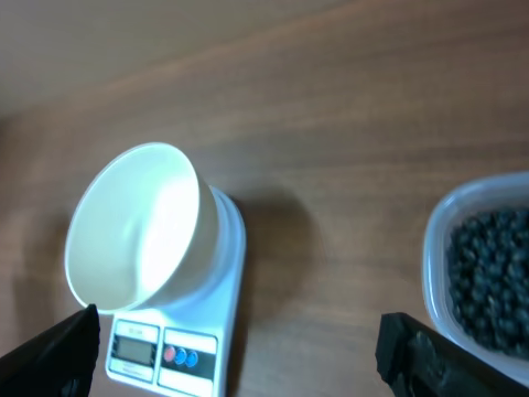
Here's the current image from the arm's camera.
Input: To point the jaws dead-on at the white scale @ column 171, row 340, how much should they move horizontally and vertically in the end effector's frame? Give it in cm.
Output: left by 7.4cm / down by 20.7cm
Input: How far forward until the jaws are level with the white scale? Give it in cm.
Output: about 19.4cm
